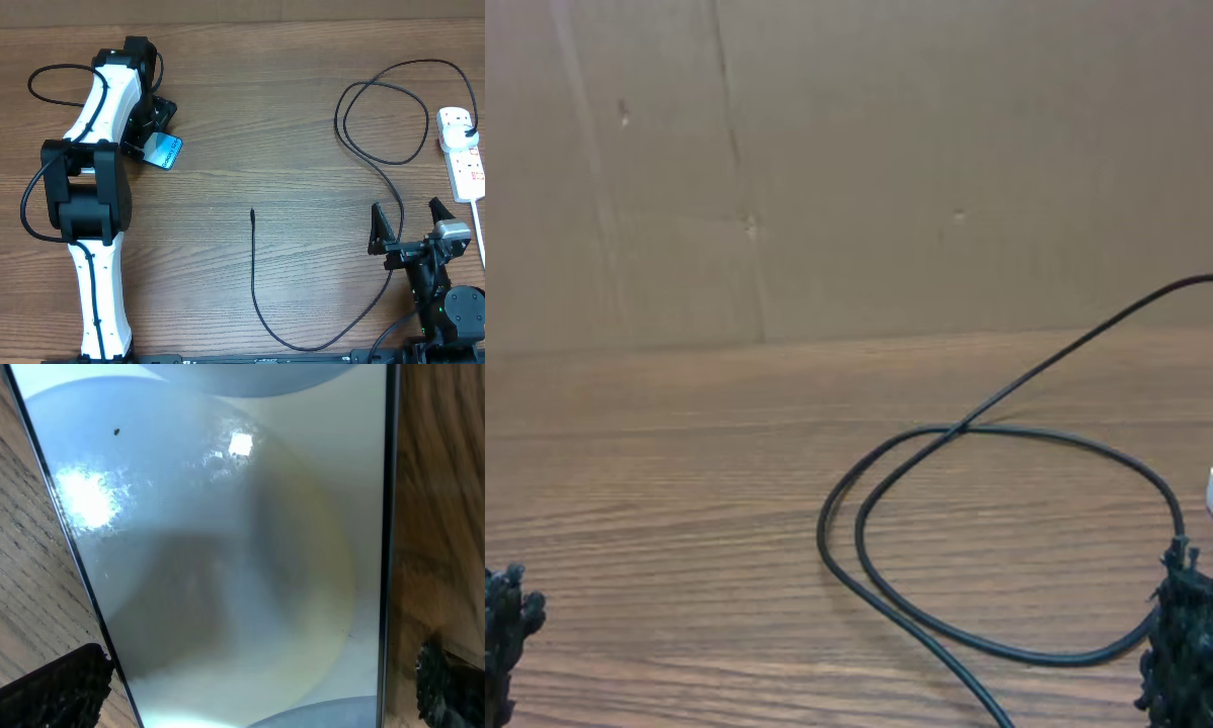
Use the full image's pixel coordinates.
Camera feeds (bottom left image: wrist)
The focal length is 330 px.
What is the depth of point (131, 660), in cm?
9.3
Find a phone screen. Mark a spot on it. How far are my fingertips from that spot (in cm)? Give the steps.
Where the fingertips would meet: at (264, 663), depth ≈ 9.5 cm
Phone screen: at (236, 536), depth ≈ 7.7 cm
Ahead = object depth - fingertip depth = 7.7 - 9.5 = -1.8 cm
Right of the fingertips ≈ -0.6 cm
Down from the fingertips ≈ -3.6 cm
Straight-line distance = √(ahead² + right² + down²) = √((-1.8)² + (-0.6)² + (-3.6)²) = 4.1 cm
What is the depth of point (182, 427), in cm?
6.7
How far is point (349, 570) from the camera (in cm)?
7.9
